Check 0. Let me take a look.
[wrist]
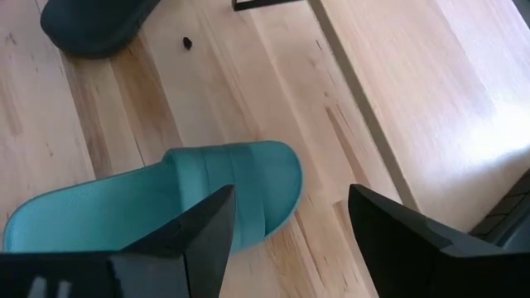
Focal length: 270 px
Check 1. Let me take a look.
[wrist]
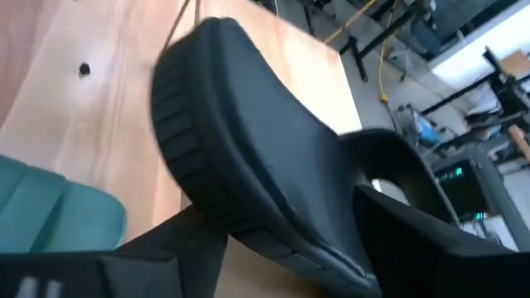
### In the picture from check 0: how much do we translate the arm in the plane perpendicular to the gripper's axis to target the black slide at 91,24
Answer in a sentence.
You point straight at the black slide at 91,24 after moving 7.7 inches left and 3.2 inches up.

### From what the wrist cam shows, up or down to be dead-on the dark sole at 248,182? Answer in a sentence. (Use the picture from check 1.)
For pointing at the dark sole at 248,182, the required shift in the wrist image is up.

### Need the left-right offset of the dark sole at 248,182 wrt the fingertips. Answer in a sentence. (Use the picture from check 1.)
Compared with the fingertips, the dark sole at 248,182 sits off to the side by 0.6 inches left.

